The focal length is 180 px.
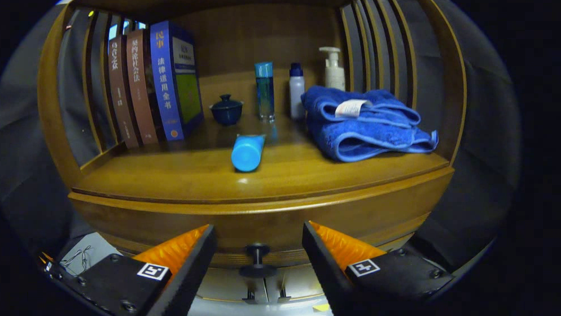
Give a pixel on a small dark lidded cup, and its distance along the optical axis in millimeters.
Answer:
[227,109], 333 millimeters

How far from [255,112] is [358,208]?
0.38 m

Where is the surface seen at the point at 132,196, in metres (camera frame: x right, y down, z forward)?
(-0.149, 0.048, 0.141)

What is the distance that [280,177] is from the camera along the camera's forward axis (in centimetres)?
18.1

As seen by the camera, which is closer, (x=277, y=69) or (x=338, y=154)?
(x=338, y=154)

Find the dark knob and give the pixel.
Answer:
[257, 257]

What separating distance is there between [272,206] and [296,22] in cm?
48.7

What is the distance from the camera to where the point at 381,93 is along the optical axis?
0.28 meters

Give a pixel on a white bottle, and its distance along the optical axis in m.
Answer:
(296, 90), 0.350 m

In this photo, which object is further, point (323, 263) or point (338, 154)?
point (338, 154)

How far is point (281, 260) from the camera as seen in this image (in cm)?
16.1

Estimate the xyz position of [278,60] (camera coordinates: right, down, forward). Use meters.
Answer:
(0.002, -0.276, 0.398)

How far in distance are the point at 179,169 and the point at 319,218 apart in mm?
168

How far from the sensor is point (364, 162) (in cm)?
19.8

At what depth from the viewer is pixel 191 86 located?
13.63 inches

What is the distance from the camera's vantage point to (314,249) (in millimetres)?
112

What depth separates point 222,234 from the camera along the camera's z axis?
145 millimetres

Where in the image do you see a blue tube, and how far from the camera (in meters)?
(248, 151), 0.182 meters

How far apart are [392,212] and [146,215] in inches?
9.66

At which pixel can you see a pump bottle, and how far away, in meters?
(333, 68), 0.339 meters

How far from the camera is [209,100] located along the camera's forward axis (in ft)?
1.41

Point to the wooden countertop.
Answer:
(185, 174)
